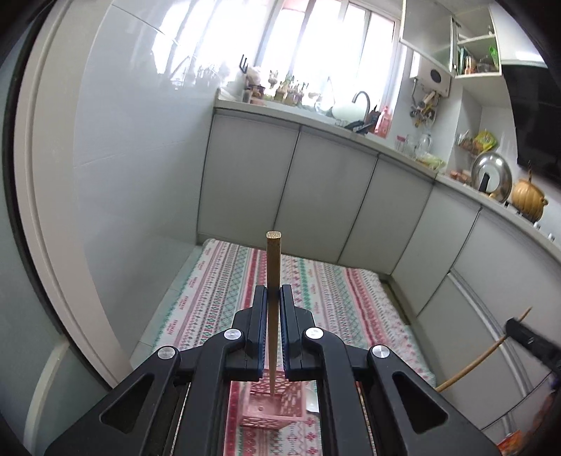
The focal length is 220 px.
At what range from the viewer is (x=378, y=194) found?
1.01 m

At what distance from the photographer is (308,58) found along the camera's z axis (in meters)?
1.23

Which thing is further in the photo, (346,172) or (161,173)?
(346,172)

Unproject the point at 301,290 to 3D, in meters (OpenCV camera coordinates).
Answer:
(0.073, 0.147, 0.573)

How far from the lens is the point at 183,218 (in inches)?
34.87

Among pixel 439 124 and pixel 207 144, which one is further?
pixel 439 124

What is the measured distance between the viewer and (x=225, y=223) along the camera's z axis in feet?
3.66

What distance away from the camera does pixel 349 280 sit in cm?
66.5

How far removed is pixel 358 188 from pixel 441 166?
718mm

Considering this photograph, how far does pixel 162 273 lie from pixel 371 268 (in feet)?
3.76

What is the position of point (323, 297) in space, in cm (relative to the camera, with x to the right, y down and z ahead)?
(13.7, 16.7, 56.7)

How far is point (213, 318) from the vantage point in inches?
16.54

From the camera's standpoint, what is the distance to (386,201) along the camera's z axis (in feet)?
3.37

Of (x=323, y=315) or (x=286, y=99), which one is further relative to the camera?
(x=286, y=99)

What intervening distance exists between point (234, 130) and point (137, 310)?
84.0 cm

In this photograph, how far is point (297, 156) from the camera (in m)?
0.94

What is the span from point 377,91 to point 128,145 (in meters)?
1.77
